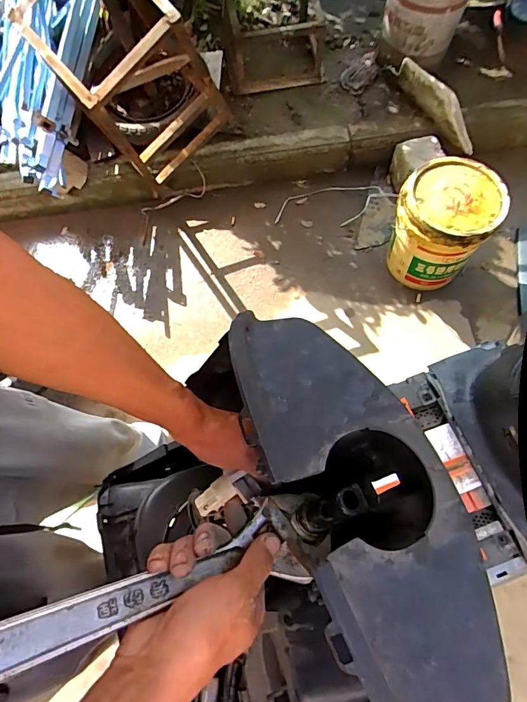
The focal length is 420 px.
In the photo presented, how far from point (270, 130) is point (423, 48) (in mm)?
583

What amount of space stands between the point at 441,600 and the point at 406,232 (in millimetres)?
1126

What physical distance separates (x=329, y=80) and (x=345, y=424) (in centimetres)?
168.0

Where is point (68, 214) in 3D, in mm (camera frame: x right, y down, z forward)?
(-815, -568, 1734)

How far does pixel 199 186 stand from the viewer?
1648mm

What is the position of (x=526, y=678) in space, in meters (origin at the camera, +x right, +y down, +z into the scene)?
(0.641, 0.797, 1.013)

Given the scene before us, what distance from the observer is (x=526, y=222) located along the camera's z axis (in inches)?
58.27

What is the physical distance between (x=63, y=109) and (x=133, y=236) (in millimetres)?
532

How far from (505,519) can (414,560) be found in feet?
2.23

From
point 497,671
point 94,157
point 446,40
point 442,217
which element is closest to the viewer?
point 497,671

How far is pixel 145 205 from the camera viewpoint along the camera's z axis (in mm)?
1689

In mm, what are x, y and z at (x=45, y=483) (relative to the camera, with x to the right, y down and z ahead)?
(-296, 180, 563)

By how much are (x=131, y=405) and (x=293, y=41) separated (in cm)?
170.4

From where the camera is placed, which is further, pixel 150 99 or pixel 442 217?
pixel 150 99

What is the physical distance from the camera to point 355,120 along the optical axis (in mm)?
1531

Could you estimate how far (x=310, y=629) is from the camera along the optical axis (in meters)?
0.35

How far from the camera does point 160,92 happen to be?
5.419ft

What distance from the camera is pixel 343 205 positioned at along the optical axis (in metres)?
1.61

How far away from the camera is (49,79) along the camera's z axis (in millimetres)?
1503

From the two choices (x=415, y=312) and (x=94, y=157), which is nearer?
(x=415, y=312)

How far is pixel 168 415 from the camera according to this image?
0.41 m

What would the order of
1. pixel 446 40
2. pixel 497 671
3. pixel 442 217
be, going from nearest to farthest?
pixel 497 671 < pixel 442 217 < pixel 446 40

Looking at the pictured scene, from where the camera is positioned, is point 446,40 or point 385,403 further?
point 446,40
